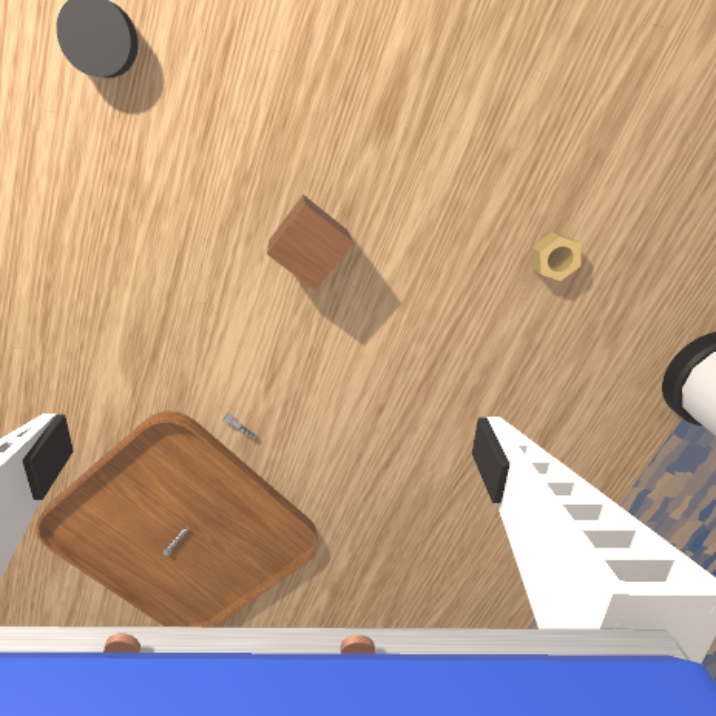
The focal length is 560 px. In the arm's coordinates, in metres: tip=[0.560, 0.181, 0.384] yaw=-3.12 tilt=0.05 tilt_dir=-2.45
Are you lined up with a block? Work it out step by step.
Block: pixel (309, 243)
Spot straight below the gripper: (282, 209)
Error right in the image ~ 0.020 m
Error up in the image ~ -0.016 m
Image right, in the arm's axes = (cos(yaw), sin(yaw)) = (cos(-3.12), sin(-3.12)) = (-1.000, -0.022)
Image up, in the arm's axes = (-sin(yaw), cos(yaw)) = (0.022, -1.000)
Move = error right * image right + error up * image up = 0.020 * (-1.000, -0.022) + (-0.016) * (0.022, -1.000) = (-0.020, 0.016) m
New position = tip + move = (0.560, 0.181) + (-0.020, 0.016) = (0.540, 0.197) m
Distance to move = sqrt((-0.020)**2 + 0.016**2) = 0.026 m
Lined up (within 0.02 m)? 0.026 >= 0.02, so no
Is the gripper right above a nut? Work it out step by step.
Nut: pixel (565, 261)
Spot straight below the gripper: (282, 209)
Error right in the image ~ 0.230 m
Error up in the image ~ -0.040 m
Image right, in the arm's axes = (cos(yaw), sin(yaw)) = (cos(-3.12), sin(-3.12)) = (-1.000, -0.022)
Image up, in the arm's axes = (-sin(yaw), cos(yaw)) = (0.022, -1.000)
Move = error right * image right + error up * image up = 0.230 * (-1.000, -0.022) + (-0.040) * (0.022, -1.000) = (-0.231, 0.035) m
New position = tip + move = (0.560, 0.181) + (-0.231, 0.035) = (0.329, 0.216) m
Distance to move = sqrt((-0.231)**2 + 0.035**2) = 0.234 m
Lined up (within 0.02 m)? 0.234 >= 0.02, so no
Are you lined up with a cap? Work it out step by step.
Cap: pixel (97, 37)
Spot straight below the gripper: (282, 209)
Error right in the image ~ -0.118 m
Error up in the image ~ 0.112 m
Image right, in the arm's axes = (cos(yaw), sin(yaw)) = (cos(-3.12), sin(-3.12)) = (-1.000, -0.022)
Image up, in the arm's axes = (-sin(yaw), cos(yaw)) = (0.022, -1.000)
Move = error right * image right + error up * image up = -0.118 * (-1.000, -0.022) + 0.112 * (0.022, -1.000) = (0.120, -0.109) m
New position = tip + move = (0.560, 0.181) + (0.120, -0.109) = (0.680, 0.072) m
Distance to move = sqrt(0.120**2 + (-0.109)**2) = 0.162 m
Lined up (within 0.02 m)? 0.162 >= 0.02, so no
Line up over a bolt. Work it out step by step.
Bolt: pixel (238, 425)
Spot straight below the gripper: (282, 209)
Error right in the image ~ -0.043 m
Error up in the image ~ -0.193 m
Image right, in the arm's axes = (cos(yaw), sin(yaw)) = (cos(-3.12), sin(-3.12)) = (-1.000, -0.022)
Image up, in the arm's axes = (-sin(yaw), cos(yaw)) = (0.022, -1.000)
Move = error right * image right + error up * image up = -0.043 * (-1.000, -0.022) + (-0.193) * (0.022, -1.000) = (0.039, 0.194) m
New position = tip + move = (0.560, 0.181) + (0.039, 0.194) = (0.599, 0.375) m
Distance to move = sqrt(0.039**2 + 0.194**2) = 0.198 m
Lined up before moving (within 0.02 m)? 0.198 >= 0.02, so no
